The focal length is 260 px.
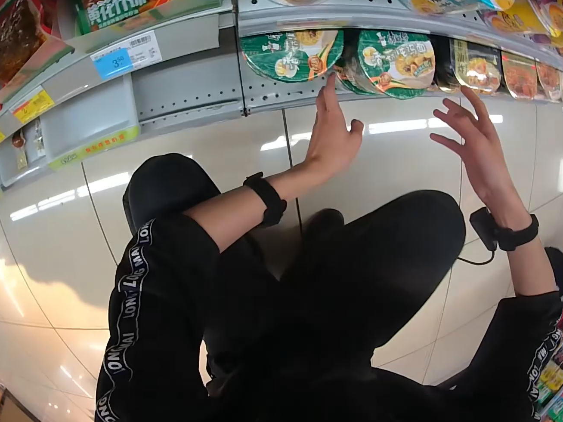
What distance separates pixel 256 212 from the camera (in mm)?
324

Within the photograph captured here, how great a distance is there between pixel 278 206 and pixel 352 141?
140 mm

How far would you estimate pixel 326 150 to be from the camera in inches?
13.61

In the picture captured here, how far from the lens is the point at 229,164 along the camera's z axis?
30.20 inches

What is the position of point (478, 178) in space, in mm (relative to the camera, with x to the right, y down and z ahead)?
(252, -39, 268)

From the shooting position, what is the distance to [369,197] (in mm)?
795

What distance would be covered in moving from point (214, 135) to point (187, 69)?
0.244m

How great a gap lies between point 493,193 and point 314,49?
0.295 m

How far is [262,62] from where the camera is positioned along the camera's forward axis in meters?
0.288

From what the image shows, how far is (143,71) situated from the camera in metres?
0.426

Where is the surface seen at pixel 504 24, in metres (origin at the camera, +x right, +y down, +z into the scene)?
(0.299, -0.258, 0.191)

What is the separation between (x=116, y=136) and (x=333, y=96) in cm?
39.5

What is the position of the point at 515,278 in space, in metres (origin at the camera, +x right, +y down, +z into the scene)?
(0.334, 0.107, 0.260)

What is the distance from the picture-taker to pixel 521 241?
240 mm

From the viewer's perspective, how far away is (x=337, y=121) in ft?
1.156

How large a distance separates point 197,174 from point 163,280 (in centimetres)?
15.2

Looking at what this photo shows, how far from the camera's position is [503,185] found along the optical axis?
228 mm
